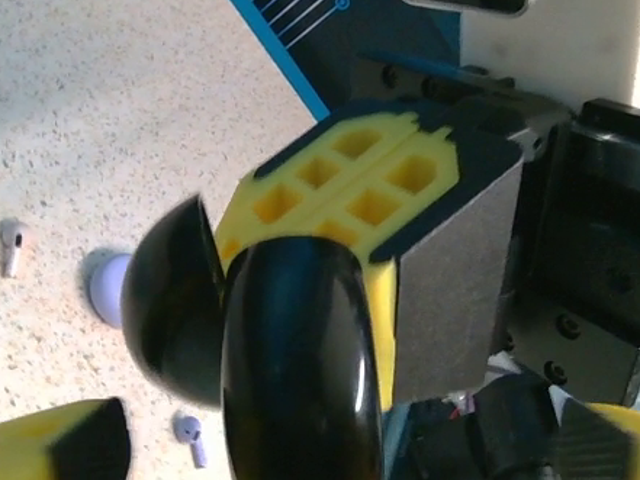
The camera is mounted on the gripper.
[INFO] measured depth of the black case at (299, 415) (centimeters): 6.6
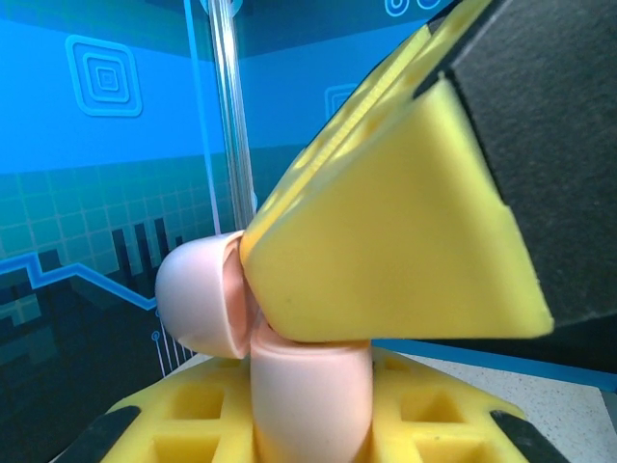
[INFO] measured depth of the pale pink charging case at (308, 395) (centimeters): 5.7
